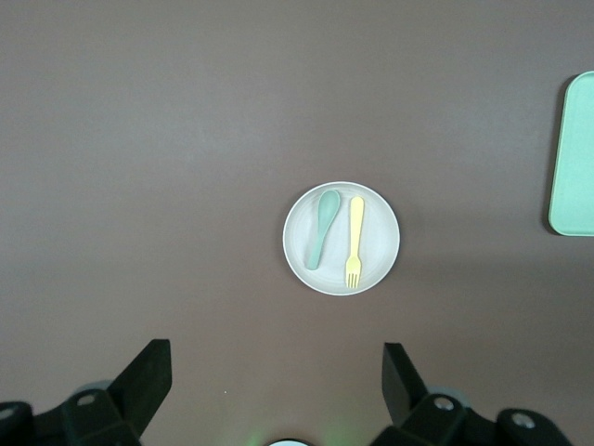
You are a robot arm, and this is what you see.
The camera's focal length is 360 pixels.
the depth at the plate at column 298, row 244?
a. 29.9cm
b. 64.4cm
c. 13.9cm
b
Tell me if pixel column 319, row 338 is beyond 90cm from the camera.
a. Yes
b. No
b
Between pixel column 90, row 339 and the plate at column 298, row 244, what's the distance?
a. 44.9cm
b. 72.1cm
a
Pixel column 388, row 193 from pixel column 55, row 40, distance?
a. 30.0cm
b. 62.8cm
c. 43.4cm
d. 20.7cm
b
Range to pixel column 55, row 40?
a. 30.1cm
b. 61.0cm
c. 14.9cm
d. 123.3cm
b
